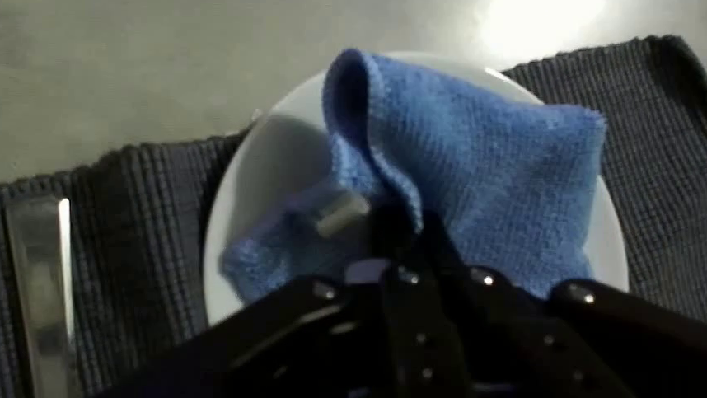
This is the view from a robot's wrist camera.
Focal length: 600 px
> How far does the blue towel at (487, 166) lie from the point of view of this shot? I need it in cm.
Estimated at 16.4 cm.
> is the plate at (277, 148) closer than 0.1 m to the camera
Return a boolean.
False
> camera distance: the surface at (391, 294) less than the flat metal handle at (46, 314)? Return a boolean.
True
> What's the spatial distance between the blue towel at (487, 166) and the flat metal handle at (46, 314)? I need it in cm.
Somewhere around 13.0 cm.
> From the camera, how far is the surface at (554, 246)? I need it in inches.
Around 6.9 in.
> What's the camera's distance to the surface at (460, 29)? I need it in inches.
Roughly 8.8 in from the viewpoint.
